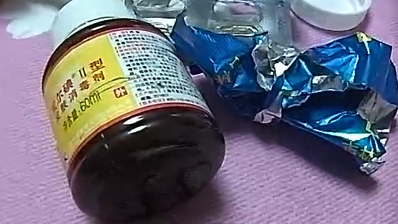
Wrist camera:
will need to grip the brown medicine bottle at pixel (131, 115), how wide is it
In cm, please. 3.9
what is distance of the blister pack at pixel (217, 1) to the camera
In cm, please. 18.3
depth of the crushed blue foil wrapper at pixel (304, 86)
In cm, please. 13.6
